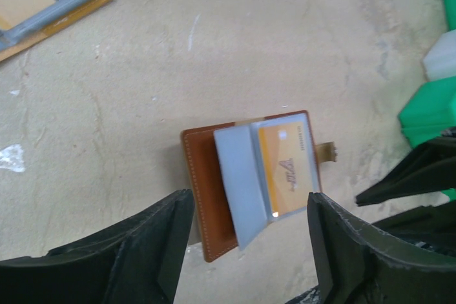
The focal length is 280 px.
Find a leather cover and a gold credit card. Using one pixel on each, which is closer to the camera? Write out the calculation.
Leather cover: pixel (219, 239), depth ≈ 21.8 cm
Gold credit card: pixel (281, 137), depth ≈ 27.2 cm
Depths: 21.8 < 27.2
Answer: leather cover
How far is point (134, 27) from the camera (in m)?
0.216
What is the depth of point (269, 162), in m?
0.264
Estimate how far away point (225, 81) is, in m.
0.259
